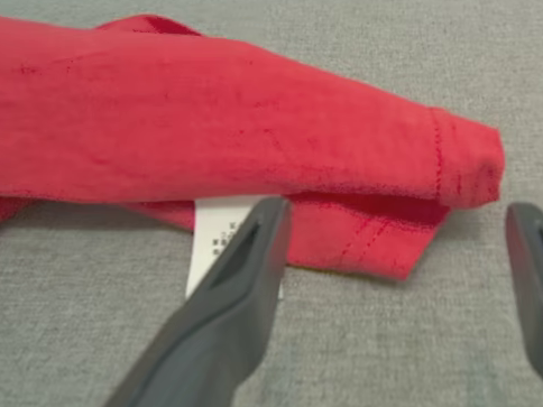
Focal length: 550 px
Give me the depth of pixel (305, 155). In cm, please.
15.2 centimetres
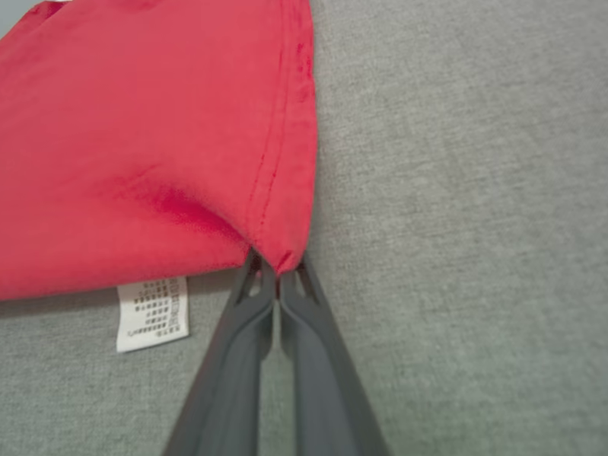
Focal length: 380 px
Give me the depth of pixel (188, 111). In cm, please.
15.8 centimetres
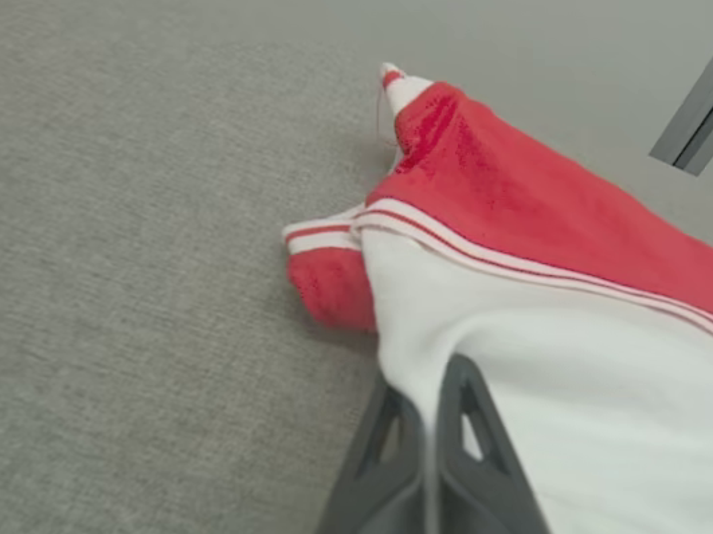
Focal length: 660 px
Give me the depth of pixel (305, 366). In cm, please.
17.9 centimetres
